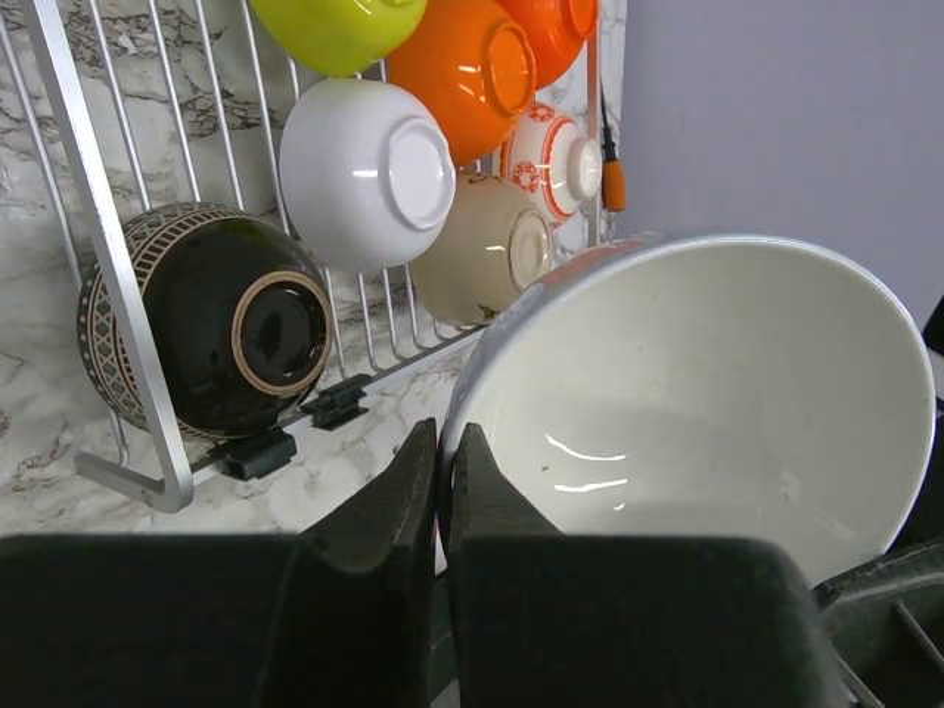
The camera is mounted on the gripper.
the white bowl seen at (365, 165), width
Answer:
around 9.8 centimetres
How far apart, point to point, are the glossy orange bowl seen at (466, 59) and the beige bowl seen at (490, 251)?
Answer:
around 11.6 centimetres
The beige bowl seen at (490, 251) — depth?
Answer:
around 38.2 centimetres
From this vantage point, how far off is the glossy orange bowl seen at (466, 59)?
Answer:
around 34.8 centimetres
